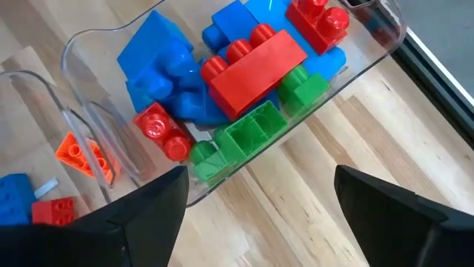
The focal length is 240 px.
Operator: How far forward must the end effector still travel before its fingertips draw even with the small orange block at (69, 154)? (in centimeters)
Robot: About 13.9 cm.
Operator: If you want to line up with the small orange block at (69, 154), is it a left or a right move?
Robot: Left, as far as I can tell.
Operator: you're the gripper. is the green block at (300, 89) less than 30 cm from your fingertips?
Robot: Yes
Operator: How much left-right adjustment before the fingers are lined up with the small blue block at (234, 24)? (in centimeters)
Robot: Maybe 1.9 cm left.
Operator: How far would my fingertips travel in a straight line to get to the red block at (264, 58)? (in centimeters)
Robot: About 15.0 cm straight-line.
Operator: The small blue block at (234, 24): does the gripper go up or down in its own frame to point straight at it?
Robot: Move up.
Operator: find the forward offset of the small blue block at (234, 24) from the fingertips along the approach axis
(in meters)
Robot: That'd be 0.201 m.
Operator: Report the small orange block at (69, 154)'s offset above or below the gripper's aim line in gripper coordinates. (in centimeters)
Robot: It's 5.6 cm down in the gripper's frame.
